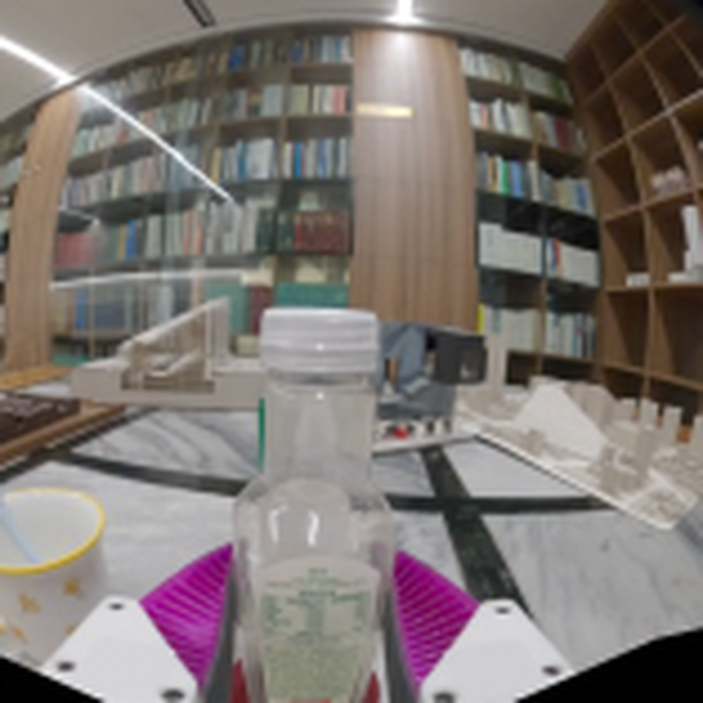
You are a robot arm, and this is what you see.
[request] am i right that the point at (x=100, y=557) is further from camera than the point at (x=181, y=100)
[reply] No
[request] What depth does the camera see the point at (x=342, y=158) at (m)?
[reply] 2.23m
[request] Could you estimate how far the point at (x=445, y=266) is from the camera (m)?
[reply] 2.25m
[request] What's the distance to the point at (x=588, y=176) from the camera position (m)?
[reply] 2.21m
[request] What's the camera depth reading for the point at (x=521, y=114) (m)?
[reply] 2.14m
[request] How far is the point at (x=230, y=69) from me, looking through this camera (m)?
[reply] 2.20m
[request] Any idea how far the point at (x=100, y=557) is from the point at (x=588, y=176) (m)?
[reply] 3.13m
